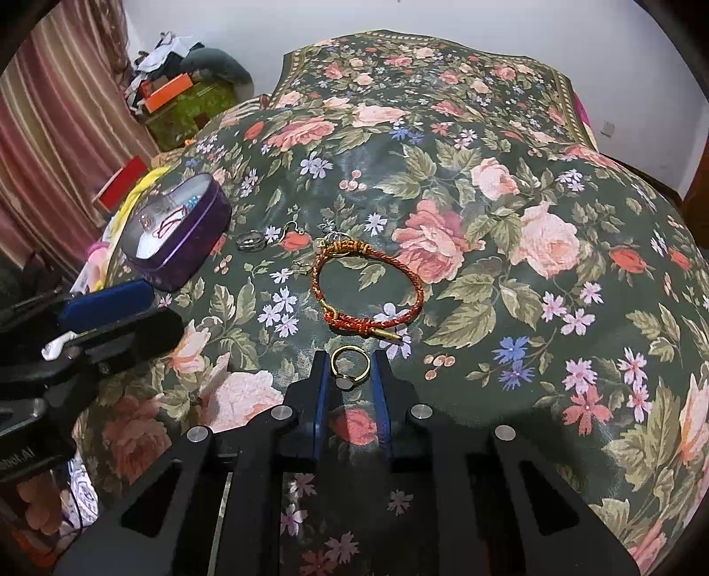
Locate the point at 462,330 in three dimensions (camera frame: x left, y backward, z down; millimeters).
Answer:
(-52, -114, 17)

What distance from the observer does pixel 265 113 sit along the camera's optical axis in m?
0.279

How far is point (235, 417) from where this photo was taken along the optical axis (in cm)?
11.5

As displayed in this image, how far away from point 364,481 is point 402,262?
0.116 meters

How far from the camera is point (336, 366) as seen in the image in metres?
0.126

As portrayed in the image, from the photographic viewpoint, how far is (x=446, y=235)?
0.156 metres

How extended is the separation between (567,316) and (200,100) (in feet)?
5.731

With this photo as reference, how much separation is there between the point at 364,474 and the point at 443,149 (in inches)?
8.06

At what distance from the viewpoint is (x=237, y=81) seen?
47.64 inches

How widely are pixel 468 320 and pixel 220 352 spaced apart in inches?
5.06

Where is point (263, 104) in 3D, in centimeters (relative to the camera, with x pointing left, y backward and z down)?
(30.5, -81.5, -70.5)

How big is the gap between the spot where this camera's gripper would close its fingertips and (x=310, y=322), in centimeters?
3.0

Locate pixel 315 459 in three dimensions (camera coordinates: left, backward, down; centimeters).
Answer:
(0.8, -6.5, 4.6)

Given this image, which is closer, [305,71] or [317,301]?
[317,301]

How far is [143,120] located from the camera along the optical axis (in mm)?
1060

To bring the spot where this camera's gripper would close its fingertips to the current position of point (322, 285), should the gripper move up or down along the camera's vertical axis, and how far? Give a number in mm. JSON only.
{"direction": "up", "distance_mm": 41}

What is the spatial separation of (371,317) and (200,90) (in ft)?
5.580

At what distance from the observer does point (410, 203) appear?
0.549ft

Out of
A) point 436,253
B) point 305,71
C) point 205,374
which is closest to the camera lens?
point 205,374

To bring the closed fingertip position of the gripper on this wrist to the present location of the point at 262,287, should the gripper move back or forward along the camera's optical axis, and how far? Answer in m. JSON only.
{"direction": "forward", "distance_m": 0.027}

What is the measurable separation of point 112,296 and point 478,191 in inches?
8.83

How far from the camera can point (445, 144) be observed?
0.172 m

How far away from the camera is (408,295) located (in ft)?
0.466

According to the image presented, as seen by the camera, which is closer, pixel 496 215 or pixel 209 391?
pixel 209 391

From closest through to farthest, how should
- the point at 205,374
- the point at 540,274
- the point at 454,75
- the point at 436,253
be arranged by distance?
the point at 540,274
the point at 205,374
the point at 436,253
the point at 454,75

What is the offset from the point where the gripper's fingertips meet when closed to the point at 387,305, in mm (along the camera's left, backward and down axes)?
(-21, -11, -30)

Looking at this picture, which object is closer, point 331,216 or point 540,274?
point 540,274
